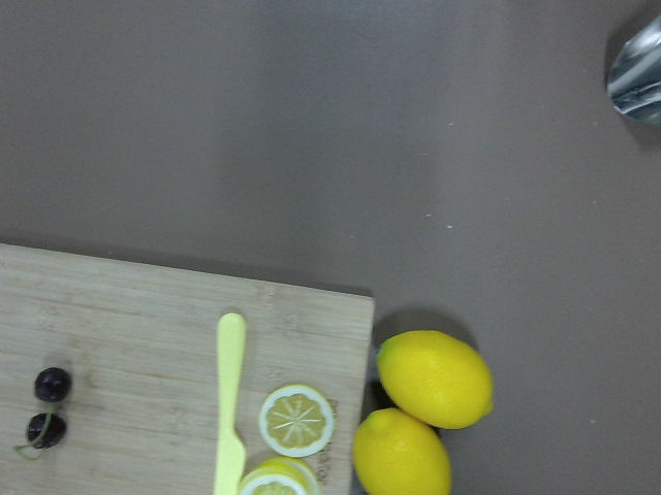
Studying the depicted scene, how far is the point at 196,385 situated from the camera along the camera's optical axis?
15.00 inches

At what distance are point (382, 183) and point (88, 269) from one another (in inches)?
9.75

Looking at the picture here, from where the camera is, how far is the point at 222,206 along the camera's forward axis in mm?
390

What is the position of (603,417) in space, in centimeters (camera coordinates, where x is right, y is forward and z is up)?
(22.4, 39.3, -14.2)

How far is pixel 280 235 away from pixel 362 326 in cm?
9.8

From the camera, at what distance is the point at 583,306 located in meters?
0.39

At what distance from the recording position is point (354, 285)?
1.281ft

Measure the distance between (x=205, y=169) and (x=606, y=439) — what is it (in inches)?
15.71

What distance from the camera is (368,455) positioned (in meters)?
0.34

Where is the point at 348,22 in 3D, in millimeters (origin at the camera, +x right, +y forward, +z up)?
(13, 383, 180)

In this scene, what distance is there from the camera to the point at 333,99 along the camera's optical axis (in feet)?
1.26

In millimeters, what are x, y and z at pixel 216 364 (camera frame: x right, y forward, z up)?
(-91, 379, -94)

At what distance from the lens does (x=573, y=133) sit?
0.38m

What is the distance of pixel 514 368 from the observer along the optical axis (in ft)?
1.29

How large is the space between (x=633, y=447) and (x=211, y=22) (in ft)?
1.61

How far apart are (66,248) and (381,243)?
0.851ft

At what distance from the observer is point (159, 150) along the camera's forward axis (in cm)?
38.9

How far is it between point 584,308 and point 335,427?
22.3 cm
